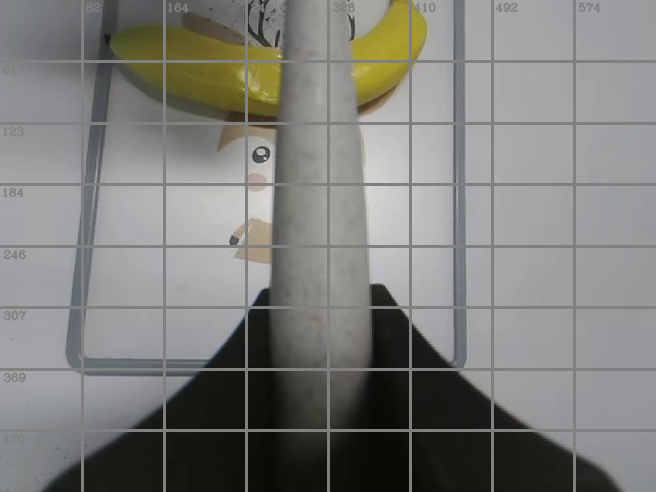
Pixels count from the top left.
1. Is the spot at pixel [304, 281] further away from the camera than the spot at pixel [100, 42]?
no
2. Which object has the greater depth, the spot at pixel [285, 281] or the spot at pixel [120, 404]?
spot at pixel [120, 404]
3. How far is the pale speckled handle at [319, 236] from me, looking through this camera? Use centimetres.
8.9
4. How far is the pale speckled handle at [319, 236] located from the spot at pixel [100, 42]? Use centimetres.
26.7
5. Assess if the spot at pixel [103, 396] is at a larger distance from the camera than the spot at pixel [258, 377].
yes
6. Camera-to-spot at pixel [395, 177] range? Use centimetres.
31.2
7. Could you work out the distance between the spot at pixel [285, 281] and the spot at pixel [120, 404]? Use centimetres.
23.5
